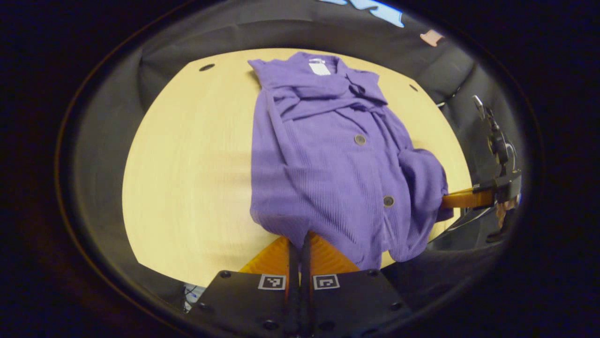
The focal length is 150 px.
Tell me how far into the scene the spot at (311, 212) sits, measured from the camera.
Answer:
0.203 m.
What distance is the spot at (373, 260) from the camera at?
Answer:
0.204 m.
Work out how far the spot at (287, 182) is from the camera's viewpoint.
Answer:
0.221 m.
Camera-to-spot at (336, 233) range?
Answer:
0.194 m.
